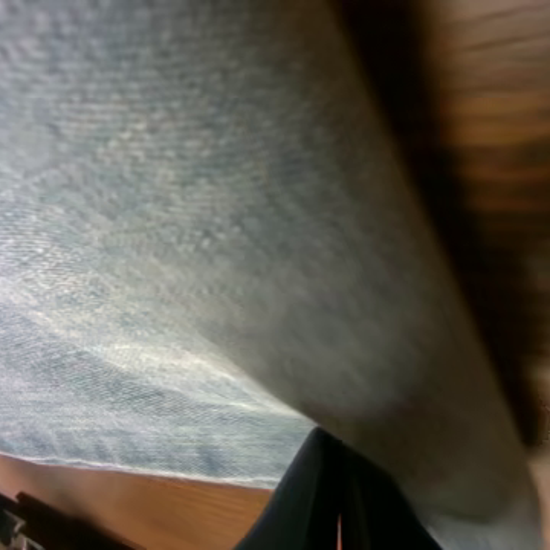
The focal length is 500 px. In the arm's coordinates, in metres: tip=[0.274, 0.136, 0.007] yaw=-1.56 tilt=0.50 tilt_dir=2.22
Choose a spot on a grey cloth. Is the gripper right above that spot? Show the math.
Grey cloth: pixel (153, 284)
Spot straight below the gripper: (369, 386)
Offset right in the picture ≈ -0.042 m
Offset up in the picture ≈ 0.023 m
Picture right, in the arm's axes = (cos(yaw), sin(yaw)) = (cos(-1.56), sin(-1.56)) = (0.011, -1.000)
Picture up, in the arm's axes = (-sin(yaw), cos(yaw)) = (1.000, 0.011)
Move = offset right · picture right + offset up · picture up = -0.042 · (0.011, -1.000) + 0.023 · (1.000, 0.011) = (0.023, 0.042) m
Target = tip + move = (0.274, 0.136) + (0.023, 0.042) = (0.297, 0.178) m
Distance to move = √(0.023² + 0.042²) = 0.048 m
Lined up (within 0.02 m)? 0.048 ≥ 0.02, so no
